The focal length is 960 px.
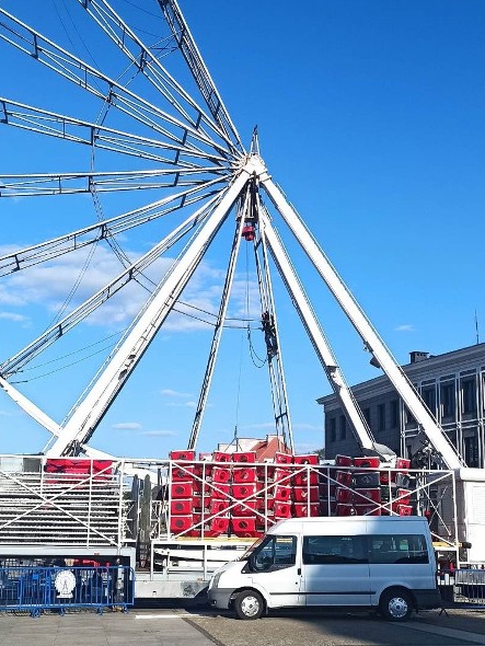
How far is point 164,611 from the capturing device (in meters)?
25.2

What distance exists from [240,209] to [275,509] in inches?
396

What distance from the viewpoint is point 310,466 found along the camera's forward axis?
26.5 meters

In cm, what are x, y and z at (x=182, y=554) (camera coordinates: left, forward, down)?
(156, 2476, 598)

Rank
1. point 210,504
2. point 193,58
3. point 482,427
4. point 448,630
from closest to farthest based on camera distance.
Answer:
point 448,630, point 210,504, point 193,58, point 482,427

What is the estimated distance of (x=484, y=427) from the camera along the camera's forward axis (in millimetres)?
57216

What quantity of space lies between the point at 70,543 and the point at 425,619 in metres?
8.98

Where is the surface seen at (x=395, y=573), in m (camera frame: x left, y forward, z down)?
(-3.61, 22.76, 5.90)

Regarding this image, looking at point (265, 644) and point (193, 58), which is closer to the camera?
point (265, 644)

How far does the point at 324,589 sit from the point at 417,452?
8.46m

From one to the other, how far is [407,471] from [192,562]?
23.1 feet

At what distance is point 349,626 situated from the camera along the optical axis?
21383 millimetres

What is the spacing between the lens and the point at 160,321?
2849 cm

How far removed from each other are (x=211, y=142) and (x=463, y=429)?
34.1 metres

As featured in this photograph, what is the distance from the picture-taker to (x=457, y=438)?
195ft

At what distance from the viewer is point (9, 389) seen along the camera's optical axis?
2661 centimetres

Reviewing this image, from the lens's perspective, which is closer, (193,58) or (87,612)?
(87,612)

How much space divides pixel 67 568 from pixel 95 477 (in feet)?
7.70

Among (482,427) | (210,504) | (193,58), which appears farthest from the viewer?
(482,427)

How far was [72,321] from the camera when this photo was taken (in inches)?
1089

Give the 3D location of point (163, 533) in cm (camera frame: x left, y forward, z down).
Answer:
(207, 2515, 553)

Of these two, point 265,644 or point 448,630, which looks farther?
point 448,630

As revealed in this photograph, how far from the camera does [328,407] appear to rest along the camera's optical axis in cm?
7717
